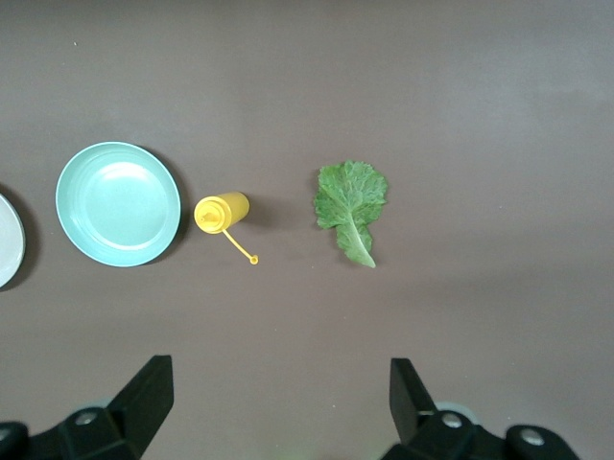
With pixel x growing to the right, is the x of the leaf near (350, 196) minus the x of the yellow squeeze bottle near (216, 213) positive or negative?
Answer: Positive
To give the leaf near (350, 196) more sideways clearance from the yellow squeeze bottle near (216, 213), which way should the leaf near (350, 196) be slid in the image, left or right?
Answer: Right
